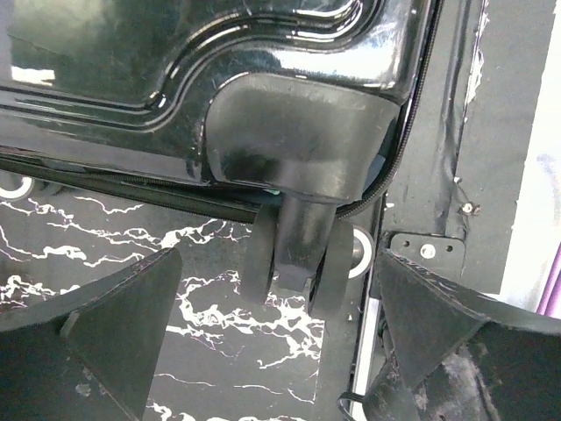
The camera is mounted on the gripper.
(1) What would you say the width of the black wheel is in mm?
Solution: 14 mm
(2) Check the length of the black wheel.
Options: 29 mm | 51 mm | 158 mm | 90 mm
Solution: 51 mm
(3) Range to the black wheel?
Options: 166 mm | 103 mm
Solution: 166 mm
